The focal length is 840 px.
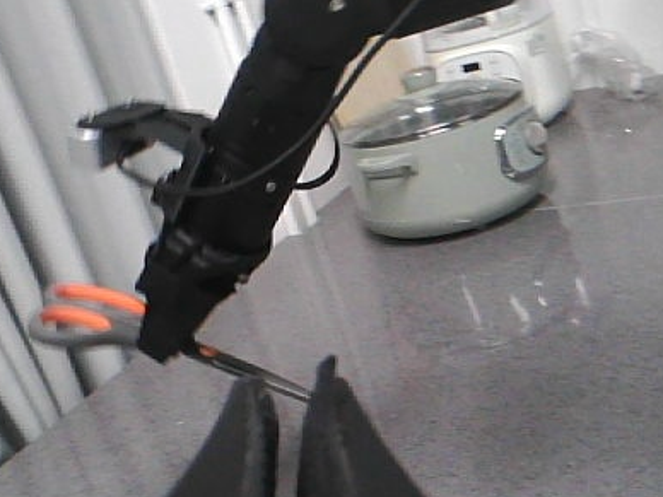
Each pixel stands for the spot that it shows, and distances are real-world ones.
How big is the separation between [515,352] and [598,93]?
0.841 m

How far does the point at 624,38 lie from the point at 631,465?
101.3 centimetres

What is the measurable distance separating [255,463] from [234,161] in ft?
1.203

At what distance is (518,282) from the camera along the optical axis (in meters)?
0.847

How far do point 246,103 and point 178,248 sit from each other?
0.291 ft

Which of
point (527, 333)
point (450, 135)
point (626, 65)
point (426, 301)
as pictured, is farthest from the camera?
point (626, 65)

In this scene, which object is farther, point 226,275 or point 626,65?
point 626,65

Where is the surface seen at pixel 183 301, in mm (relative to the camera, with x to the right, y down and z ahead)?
(-85, 30, 480)

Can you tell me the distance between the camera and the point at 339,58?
411 millimetres

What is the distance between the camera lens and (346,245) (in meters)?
1.096

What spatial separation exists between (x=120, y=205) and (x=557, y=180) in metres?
0.547

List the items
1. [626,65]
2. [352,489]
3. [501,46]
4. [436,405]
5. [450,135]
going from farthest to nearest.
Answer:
[626,65]
[501,46]
[450,135]
[436,405]
[352,489]

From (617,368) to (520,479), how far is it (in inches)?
5.54

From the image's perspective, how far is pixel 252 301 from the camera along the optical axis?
3.313 feet

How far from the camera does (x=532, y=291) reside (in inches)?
32.37

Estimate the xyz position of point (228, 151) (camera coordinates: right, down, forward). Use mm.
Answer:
(-56, -52, 448)

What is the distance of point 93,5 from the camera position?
964 mm

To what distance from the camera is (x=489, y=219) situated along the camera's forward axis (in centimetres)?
99.0

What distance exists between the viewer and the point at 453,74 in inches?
51.86

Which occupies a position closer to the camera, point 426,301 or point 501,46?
point 426,301

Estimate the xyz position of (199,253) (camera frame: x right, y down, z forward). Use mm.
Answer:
(-73, 3, 460)

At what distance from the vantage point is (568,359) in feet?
2.270
